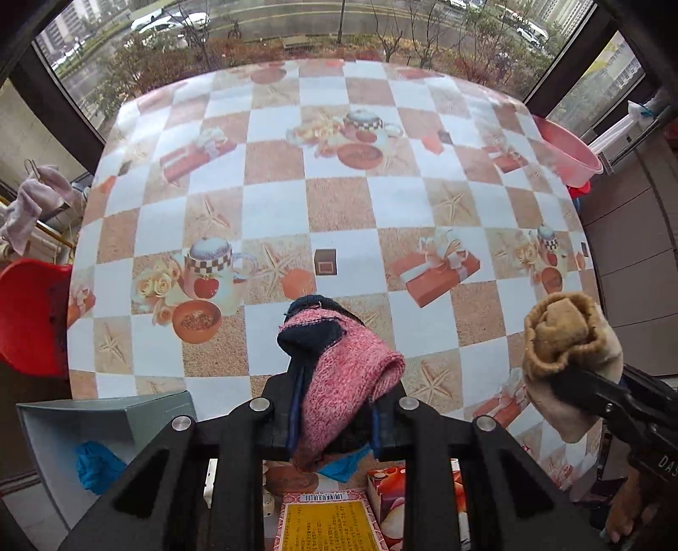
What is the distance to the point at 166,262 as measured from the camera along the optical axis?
0.226 m

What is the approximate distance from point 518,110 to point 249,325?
594mm

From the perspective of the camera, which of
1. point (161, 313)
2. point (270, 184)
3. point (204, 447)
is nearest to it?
point (204, 447)

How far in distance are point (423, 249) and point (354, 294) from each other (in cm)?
8.6

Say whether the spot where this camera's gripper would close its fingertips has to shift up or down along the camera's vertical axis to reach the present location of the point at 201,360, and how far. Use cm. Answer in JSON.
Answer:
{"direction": "down", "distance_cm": 3.0}

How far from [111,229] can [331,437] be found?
0.330 meters

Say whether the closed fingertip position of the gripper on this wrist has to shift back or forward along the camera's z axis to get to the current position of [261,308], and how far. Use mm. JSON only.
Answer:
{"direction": "forward", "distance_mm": 96}

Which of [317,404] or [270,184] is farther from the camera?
[270,184]

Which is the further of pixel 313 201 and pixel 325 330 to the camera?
pixel 313 201

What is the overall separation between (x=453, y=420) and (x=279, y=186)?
0.828ft

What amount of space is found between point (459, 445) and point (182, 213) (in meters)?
0.295

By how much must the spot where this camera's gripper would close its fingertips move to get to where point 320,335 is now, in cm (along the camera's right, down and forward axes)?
(-0.4, -1.8, -3.3)

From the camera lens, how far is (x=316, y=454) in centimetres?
8.0

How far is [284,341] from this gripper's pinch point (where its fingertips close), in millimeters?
37

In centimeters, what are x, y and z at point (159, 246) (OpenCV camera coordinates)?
(-18.3, -4.6, 22.9)

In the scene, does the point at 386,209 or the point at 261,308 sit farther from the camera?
the point at 386,209

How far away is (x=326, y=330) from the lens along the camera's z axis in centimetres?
9.8

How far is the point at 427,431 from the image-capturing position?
0.213 feet

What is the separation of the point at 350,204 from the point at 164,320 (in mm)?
218

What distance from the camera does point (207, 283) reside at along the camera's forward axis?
0.226m

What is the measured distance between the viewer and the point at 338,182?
10.14 inches

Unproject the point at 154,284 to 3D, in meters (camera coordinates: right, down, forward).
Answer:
(-0.181, -0.006, 0.221)

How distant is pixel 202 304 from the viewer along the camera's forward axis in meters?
0.222

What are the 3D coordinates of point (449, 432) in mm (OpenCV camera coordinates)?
(37, 45, 68)

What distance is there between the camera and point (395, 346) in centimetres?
22.8

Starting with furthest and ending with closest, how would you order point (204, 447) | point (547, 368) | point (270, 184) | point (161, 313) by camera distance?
point (270, 184), point (161, 313), point (547, 368), point (204, 447)

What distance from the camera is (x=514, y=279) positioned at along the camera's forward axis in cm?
25.2
